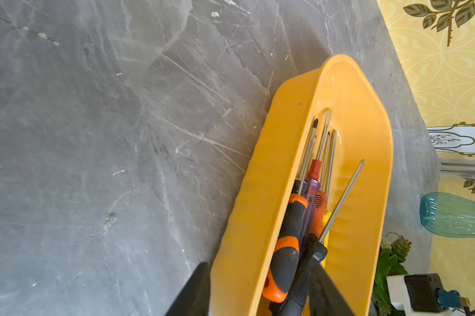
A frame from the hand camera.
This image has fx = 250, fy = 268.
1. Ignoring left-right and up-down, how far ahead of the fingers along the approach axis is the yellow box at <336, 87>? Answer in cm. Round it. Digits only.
20
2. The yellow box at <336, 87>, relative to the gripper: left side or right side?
right
